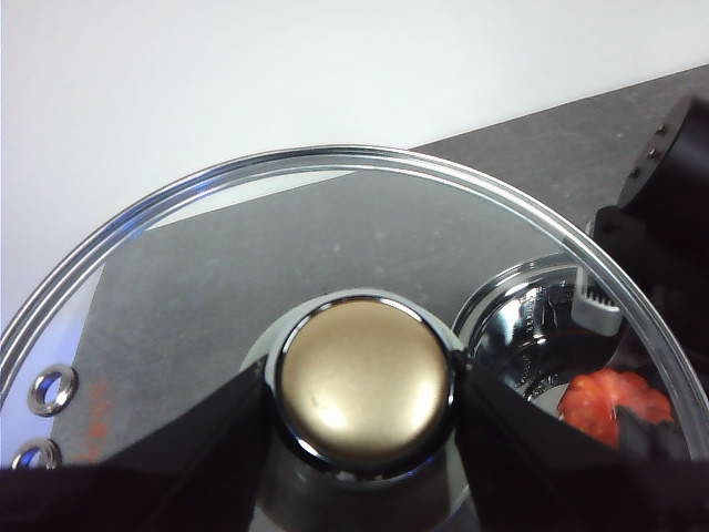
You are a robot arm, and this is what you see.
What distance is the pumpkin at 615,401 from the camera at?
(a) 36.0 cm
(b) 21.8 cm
a

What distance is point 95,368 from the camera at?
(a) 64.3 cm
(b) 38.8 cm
a

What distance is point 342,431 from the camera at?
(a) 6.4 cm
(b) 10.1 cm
b

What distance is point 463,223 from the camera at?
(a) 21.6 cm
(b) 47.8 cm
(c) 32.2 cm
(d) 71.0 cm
d

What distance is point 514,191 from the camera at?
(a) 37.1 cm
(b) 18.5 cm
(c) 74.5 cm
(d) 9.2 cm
b

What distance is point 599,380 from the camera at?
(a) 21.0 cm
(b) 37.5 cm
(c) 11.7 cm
b

